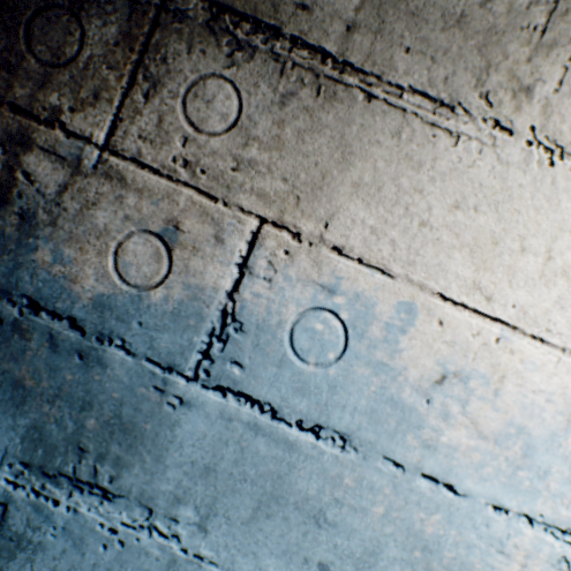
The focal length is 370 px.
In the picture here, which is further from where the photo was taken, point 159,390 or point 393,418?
point 159,390

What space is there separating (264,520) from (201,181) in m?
0.67

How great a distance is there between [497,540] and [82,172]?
108 centimetres

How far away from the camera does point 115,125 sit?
75 cm

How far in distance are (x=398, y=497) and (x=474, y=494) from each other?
0.15 meters

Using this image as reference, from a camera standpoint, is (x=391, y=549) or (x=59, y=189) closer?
(x=391, y=549)

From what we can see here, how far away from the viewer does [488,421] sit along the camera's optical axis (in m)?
0.67

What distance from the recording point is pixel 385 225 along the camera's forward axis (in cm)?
70

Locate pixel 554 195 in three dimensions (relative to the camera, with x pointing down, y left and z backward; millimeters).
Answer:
(-170, -510, -662)

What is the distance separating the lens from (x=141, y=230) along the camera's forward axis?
2.44 feet

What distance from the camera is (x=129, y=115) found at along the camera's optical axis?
747 mm

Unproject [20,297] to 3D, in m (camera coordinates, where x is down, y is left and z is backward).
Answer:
(0.02, 0.51, -0.77)

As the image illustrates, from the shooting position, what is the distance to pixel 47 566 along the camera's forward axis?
2.51 ft

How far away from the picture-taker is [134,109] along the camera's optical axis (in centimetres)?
75

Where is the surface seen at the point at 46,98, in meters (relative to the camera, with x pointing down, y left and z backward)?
(-0.36, 0.45, -0.76)

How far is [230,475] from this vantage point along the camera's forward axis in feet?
2.39

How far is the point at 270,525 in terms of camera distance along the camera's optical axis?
719 mm

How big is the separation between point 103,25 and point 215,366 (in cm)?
68

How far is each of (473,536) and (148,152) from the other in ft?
3.21

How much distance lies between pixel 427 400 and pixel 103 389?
63cm

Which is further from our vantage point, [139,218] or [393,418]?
[139,218]
